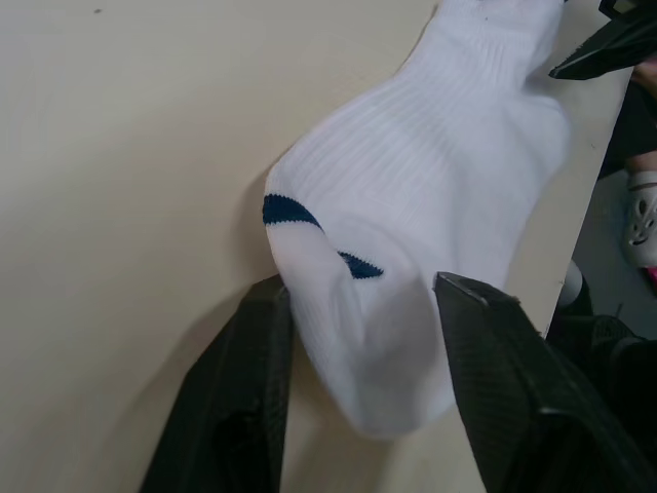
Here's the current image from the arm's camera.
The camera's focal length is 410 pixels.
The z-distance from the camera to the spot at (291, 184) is 10.7 centimeters.
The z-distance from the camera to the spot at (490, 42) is 19.8 centimeters.
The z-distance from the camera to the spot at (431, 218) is 12.7 centimeters.
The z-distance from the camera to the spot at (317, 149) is 11.5 centimeters.
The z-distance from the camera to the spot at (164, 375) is 8.3 centimeters.
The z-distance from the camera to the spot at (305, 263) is 8.4 centimeters.
